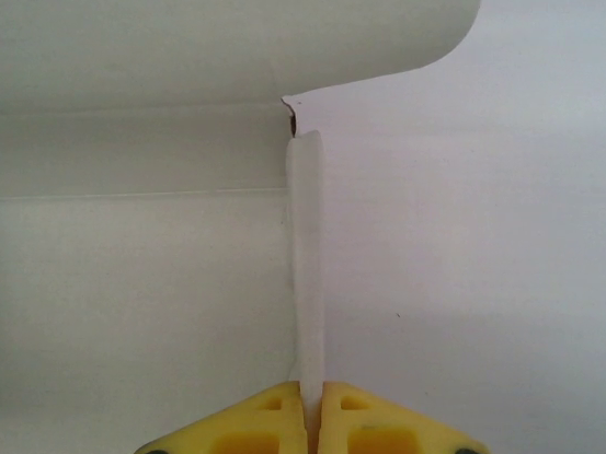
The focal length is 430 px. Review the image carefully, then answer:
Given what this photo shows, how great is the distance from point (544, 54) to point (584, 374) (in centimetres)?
14.4

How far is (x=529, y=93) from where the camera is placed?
18.7 cm

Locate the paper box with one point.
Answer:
(305,260)

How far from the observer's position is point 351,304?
15.0cm

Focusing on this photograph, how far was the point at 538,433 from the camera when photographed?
0.126m

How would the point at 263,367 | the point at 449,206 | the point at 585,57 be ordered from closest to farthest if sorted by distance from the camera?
the point at 263,367 → the point at 449,206 → the point at 585,57

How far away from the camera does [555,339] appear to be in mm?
138

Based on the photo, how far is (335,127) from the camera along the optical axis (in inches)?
7.41

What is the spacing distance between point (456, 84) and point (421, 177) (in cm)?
5.4

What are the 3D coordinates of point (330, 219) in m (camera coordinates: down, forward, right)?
(-0.003, 0.167, 0.011)

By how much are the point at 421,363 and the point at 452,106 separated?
0.369 feet

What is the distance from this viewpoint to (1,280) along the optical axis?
5.77 inches

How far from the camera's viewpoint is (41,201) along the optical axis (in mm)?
156

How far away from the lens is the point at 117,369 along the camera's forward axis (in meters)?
0.135

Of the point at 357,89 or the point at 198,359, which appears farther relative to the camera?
the point at 357,89

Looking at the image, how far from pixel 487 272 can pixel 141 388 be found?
4.81 inches

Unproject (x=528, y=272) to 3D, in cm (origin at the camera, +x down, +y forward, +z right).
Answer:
(1.6, 15.0, 8.0)
